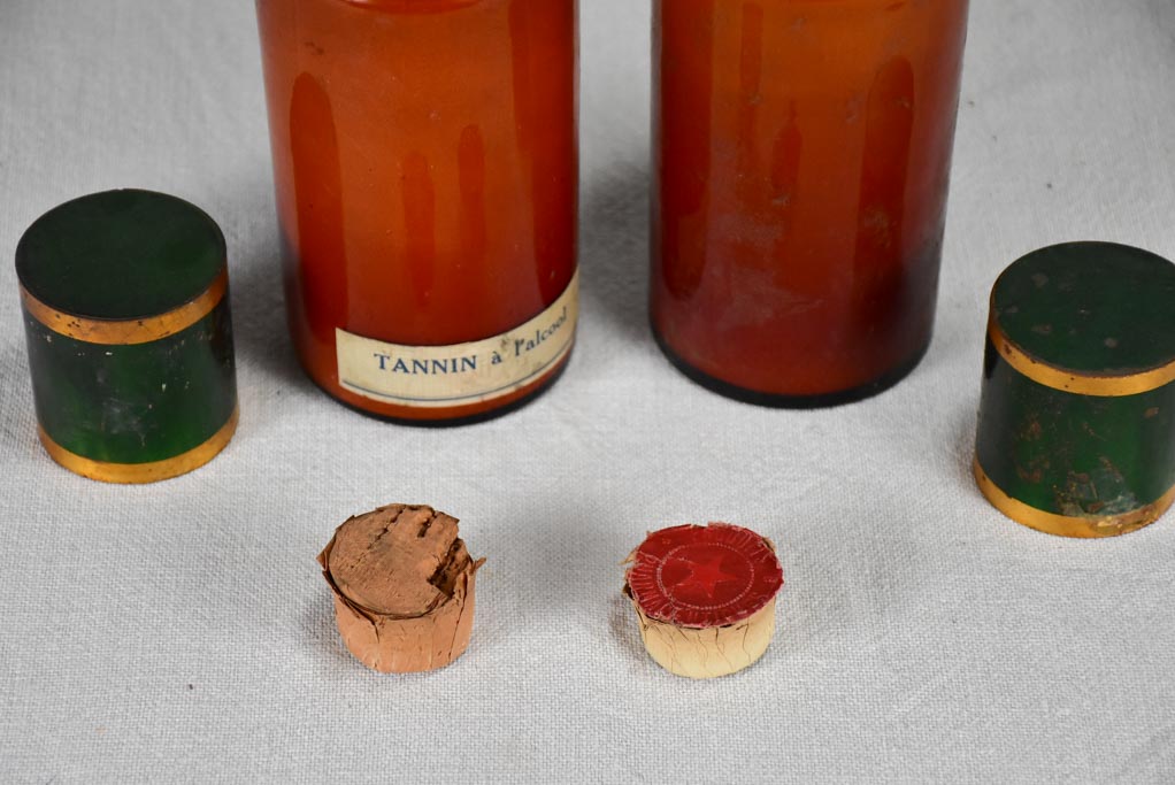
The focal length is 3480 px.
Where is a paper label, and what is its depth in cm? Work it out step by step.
Position in the image: (460, 361)
Endpoints: (339, 382), (573, 340)
Size in pixels = √((573 - 339)² + (382 - 340)²) = 238 px
Real size ≈ 6.8 cm
Depth = focal length · real size / size in pixels = 3480 · 6.8 / 238 = 99.4 cm
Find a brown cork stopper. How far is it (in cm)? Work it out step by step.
Position in the image: (402, 587)
Endpoints: (379, 508), (424, 670)
Size in pixels = √((424 - 379)² + (670 - 508)²) = 168 px
Real size ≈ 4.5 cm
Depth = focal length · real size / size in pixels = 3480 · 4.5 / 168 = 93.2 cm
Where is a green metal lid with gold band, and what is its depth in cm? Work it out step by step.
Position in the image: (129, 336)
Endpoints: (113, 191), (146, 479)
Size in pixels = √((146 - 113)² + (479 - 191)²) = 290 px
Real size ≈ 8.1 cm
Depth = focal length · real size / size in pixels = 3480 · 8.1 / 290 = 97.2 cm
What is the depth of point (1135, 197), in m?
1.096
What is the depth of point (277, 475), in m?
0.996
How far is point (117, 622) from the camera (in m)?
0.949
